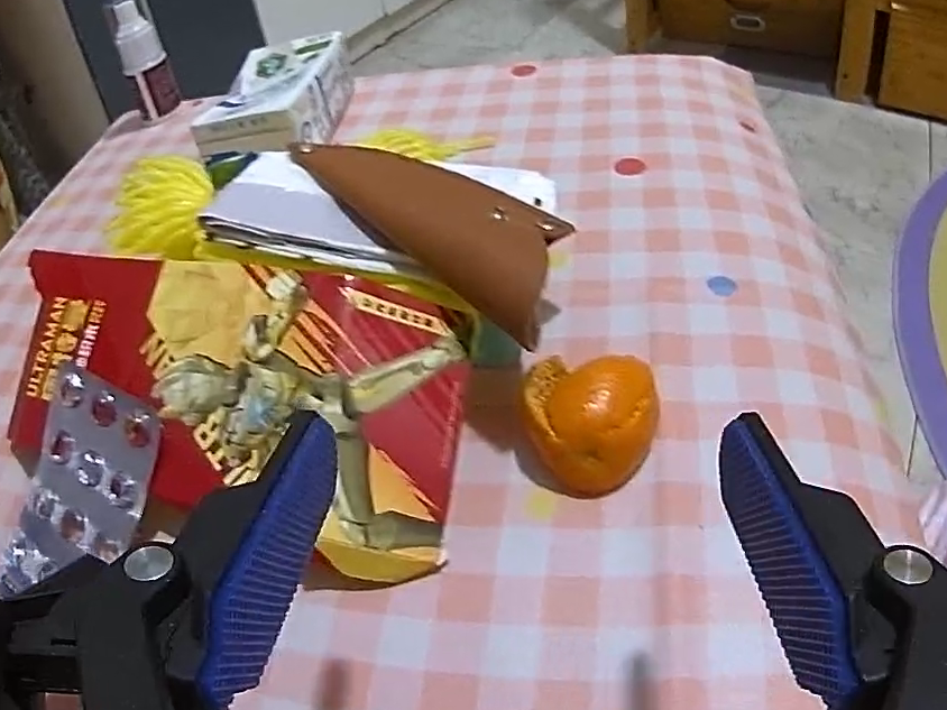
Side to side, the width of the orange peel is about 40 mm.
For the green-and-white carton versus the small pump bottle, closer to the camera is the green-and-white carton.
